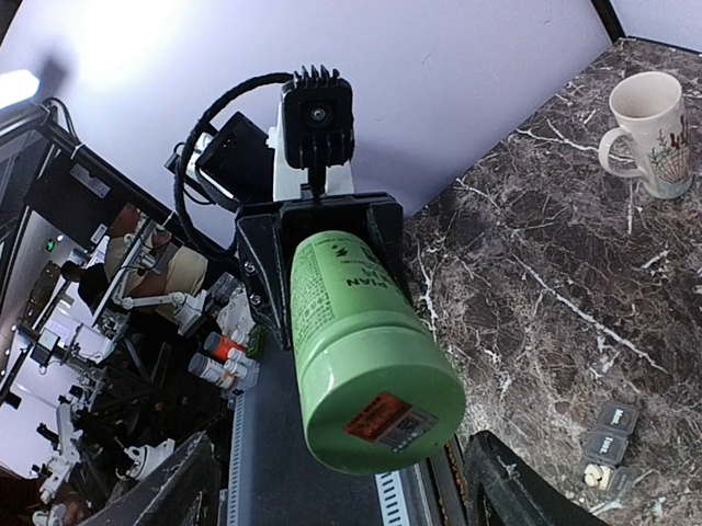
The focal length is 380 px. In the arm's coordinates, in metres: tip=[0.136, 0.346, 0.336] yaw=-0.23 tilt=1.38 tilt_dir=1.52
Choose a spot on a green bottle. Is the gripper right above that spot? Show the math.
Green bottle: pixel (381, 391)
Where the gripper would land: (392, 471)
Offset right in the picture ≈ 0.016 m (measured in the arm's xy plane; from this camera angle, the point appears left of the landing spot)
Offset up in the picture ≈ 0.013 m
Picture right, in the arm's axes = (cos(yaw), sin(yaw)) = (cos(-0.23), sin(-0.23)) = (0.974, -0.228)
Picture up, in the arm's axes = (-sin(yaw), cos(yaw)) = (0.228, 0.974)
Move = offset right × picture right + offset up × picture up = 0.016 × (0.974, -0.228) + 0.013 × (0.228, 0.974) = (0.019, 0.009) m
Target = tip + move = (0.136, 0.346) + (0.019, 0.009) = (0.155, 0.355) m
Length of the move = √(0.019² + 0.009²) = 0.021 m
Lined up (within 0.02 m)? 0.021 ≥ 0.02, so no
